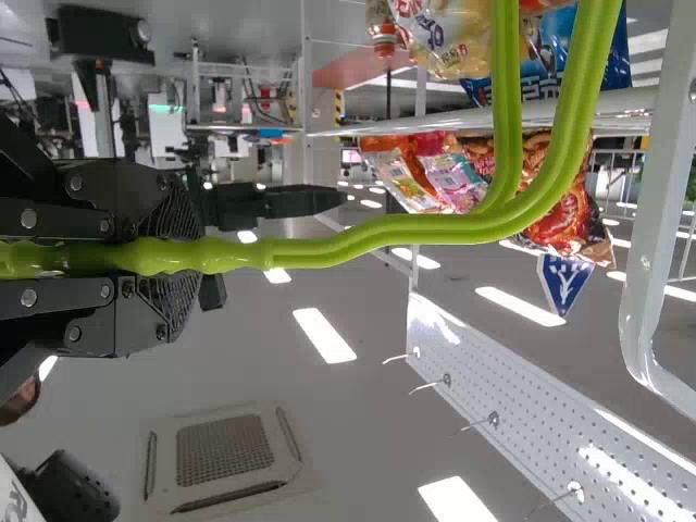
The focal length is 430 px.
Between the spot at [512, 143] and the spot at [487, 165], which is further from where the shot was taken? The spot at [487, 165] is the more distant one.
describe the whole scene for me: The view looks upside down, with a ceiling and its lights filling the lower part of the frame. A black gripper reaches in from the left along with a bright green bent tube-like object, near a white metal rack holding colourful packaged bags. A white perforated panel with hooks is at the lower right, and equipment is visible in the background.
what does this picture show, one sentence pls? It shows a black gripper with a long bright green bent object in front of a white rack of colourful packages, in a large indoor space seen upside down.
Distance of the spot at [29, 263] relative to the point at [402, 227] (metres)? Close to 0.110 m.
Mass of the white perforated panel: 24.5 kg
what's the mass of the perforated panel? The perforated panel's mass is 24.5 kg.
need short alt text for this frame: Black gripper and green bent tube near racked snack-style bags
